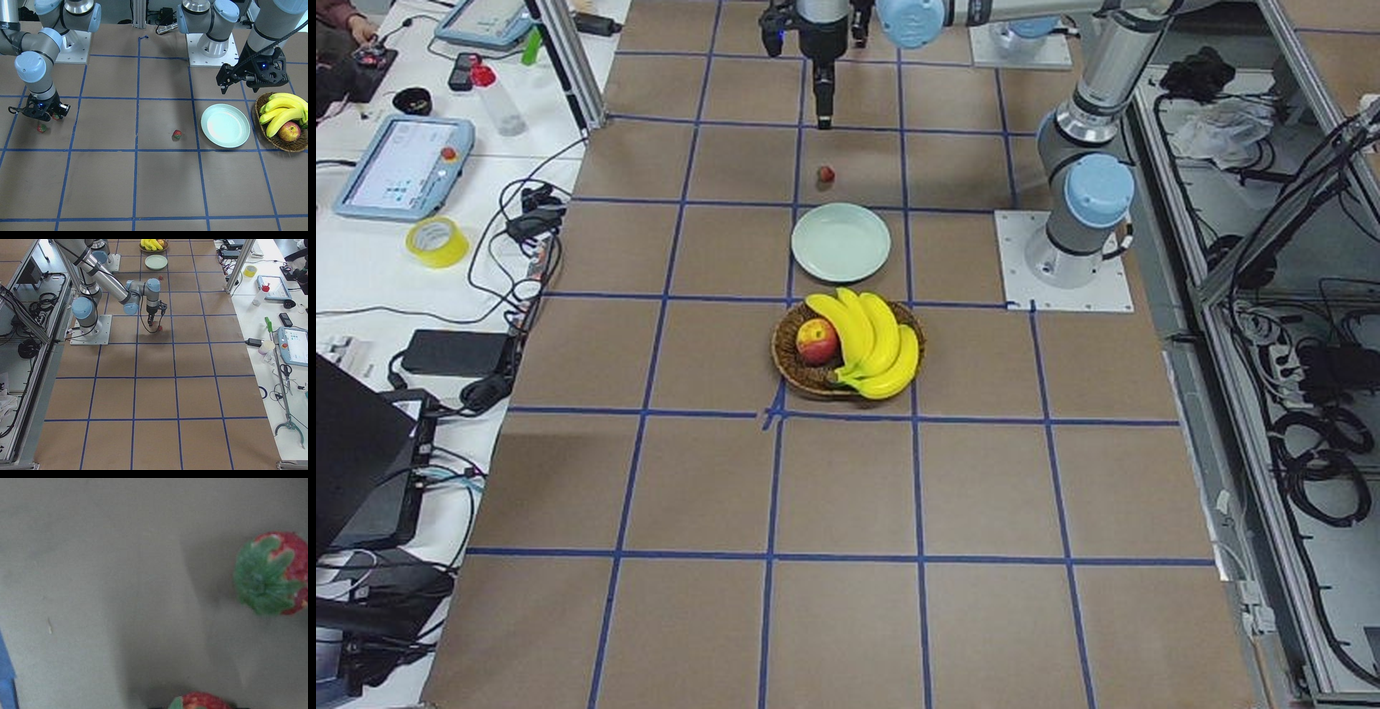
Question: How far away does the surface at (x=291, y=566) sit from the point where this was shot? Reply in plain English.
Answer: The distance between the lens and the surface at (x=291, y=566) is 11.1 cm.

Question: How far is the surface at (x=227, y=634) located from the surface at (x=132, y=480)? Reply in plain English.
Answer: Straight-line distance, the surface at (x=227, y=634) to the surface at (x=132, y=480): 7.6 cm.

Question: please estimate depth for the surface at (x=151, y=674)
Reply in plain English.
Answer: From the lens, the surface at (x=151, y=674) is about 14.8 cm away.

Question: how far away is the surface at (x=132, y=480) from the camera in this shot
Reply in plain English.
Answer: The surface at (x=132, y=480) is at a depth of 13.6 cm.

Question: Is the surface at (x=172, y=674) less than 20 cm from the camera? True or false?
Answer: True

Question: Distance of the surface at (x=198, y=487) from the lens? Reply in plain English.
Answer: The distance between the camera and the surface at (x=198, y=487) comes out to 13.7 cm.

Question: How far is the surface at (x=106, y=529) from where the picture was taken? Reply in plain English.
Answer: The camera depth at the surface at (x=106, y=529) is 13.8 cm.

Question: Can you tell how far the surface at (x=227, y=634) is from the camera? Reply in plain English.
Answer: The z-distance from the camera to the surface at (x=227, y=634) is 14.6 cm.

